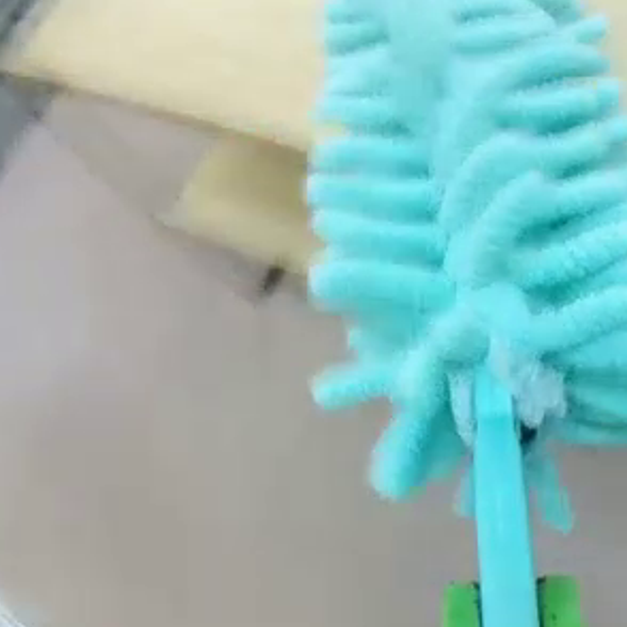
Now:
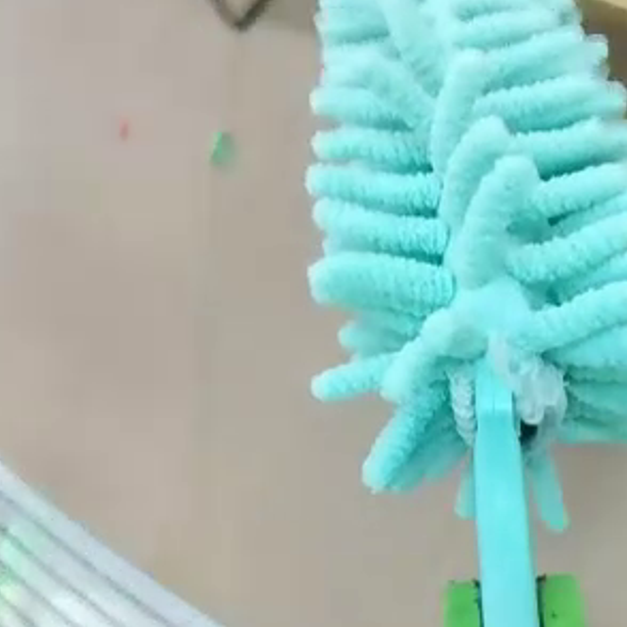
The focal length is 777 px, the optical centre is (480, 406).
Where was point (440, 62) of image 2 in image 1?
moved
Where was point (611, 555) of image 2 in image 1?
out of view
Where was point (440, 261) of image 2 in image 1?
moved
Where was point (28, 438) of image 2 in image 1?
out of view
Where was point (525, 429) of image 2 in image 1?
on the gripper
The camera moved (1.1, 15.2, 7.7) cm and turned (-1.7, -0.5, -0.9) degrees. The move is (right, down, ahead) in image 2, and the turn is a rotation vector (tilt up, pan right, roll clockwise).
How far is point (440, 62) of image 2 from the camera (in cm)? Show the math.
In image 1: it moved, so can't triangulate
Estimated depth ≈ 15.7 cm
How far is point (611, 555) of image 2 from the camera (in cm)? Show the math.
In image 1: out of view, so can't triangulate
Estimated depth ≈ 44.6 cm
